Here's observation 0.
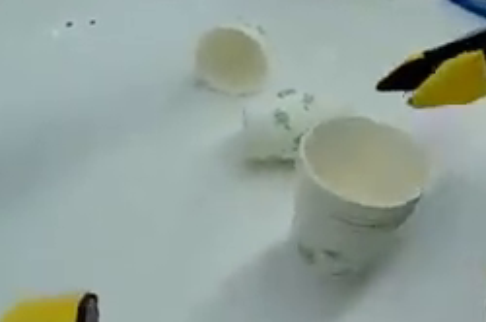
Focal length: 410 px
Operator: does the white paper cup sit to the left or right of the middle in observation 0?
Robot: Right
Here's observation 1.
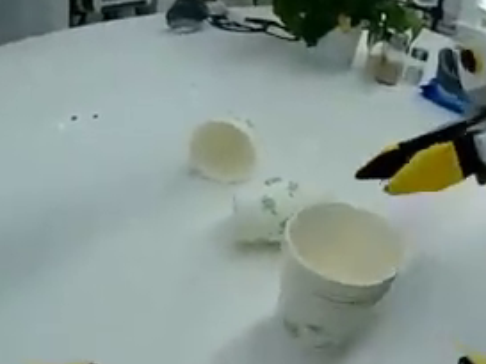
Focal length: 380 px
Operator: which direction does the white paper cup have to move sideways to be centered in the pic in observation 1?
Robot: Left
